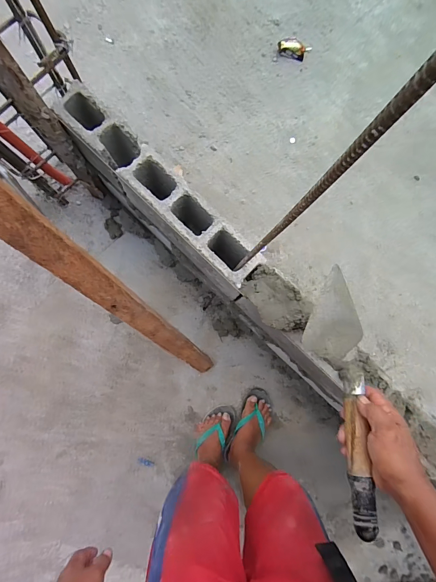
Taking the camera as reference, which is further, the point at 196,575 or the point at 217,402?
the point at 217,402

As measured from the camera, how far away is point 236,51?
1285 mm

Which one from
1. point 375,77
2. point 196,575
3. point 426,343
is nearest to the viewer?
point 196,575

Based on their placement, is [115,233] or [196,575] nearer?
[196,575]

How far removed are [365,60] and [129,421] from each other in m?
1.774

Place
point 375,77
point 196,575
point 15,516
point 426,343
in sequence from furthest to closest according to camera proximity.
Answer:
point 375,77 > point 426,343 > point 15,516 > point 196,575

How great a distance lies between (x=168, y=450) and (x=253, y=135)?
1.197 m

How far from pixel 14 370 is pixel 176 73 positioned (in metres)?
1.247

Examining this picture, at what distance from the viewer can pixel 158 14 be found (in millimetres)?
1274

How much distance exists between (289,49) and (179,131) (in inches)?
21.98

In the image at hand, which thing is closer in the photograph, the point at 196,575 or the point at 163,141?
the point at 196,575

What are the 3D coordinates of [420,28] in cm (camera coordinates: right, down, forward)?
(88.8, -114.8, 142.1)

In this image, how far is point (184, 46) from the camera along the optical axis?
4.171 feet

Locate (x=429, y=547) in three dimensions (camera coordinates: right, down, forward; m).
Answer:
(0.226, 0.275, 0.347)

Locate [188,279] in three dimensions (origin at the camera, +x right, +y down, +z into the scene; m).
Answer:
(-0.105, -0.040, 1.149)

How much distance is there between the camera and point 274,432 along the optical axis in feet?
3.722

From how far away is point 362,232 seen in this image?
1244 millimetres

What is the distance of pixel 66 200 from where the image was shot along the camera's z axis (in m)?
1.152

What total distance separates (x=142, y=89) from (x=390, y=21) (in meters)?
1.146

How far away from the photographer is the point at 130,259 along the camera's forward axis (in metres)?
1.181

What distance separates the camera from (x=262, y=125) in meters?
1.254

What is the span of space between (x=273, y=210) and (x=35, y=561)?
1.445 m

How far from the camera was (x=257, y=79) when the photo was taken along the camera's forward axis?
4.180 ft
